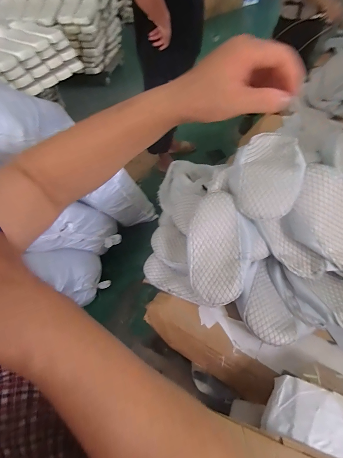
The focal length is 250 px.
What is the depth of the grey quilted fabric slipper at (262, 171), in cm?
75.2
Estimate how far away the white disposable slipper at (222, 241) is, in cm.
74.2
